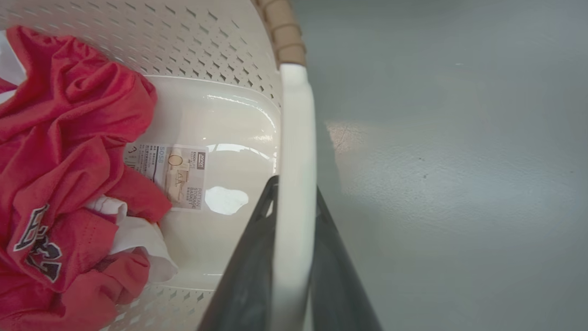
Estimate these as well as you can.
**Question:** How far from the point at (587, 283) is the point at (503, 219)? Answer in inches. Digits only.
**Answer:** 3.2

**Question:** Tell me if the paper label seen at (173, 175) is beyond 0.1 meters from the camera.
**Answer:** yes

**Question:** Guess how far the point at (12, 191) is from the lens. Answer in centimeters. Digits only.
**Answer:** 15.0

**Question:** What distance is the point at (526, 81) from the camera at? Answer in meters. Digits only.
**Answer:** 0.199

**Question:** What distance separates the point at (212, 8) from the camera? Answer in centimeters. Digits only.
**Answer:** 14.1

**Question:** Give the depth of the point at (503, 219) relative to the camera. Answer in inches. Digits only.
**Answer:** 7.8

